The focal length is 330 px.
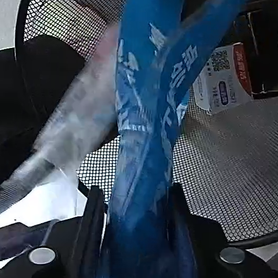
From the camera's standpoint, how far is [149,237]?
10.0 cm

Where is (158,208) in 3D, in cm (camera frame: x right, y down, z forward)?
(0.6, 2.2, 10.1)

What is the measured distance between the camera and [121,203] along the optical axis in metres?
0.102

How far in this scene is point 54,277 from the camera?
0.072 m

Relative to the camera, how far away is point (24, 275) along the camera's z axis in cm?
6.7

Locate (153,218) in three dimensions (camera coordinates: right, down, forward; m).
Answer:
(0.005, 0.025, 0.101)

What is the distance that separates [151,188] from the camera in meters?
0.102

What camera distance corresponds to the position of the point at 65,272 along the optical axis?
73mm

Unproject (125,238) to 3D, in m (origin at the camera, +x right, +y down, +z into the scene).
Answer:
(-0.004, 0.031, 0.100)

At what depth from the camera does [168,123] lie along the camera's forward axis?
10.5 cm

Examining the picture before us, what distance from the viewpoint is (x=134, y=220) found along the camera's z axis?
10.0cm

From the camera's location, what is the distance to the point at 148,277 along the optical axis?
99 mm
